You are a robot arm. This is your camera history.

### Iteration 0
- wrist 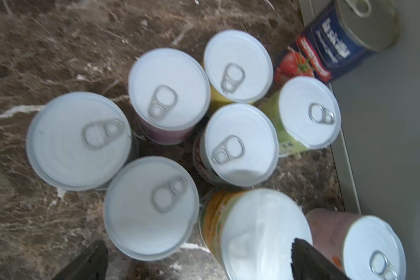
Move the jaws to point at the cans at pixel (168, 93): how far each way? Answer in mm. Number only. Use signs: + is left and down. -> 26, -49
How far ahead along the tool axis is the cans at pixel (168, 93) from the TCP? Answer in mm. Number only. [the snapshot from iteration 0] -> 113

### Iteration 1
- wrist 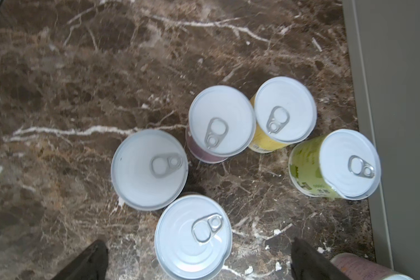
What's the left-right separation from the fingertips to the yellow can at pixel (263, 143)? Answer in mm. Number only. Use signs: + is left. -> -81
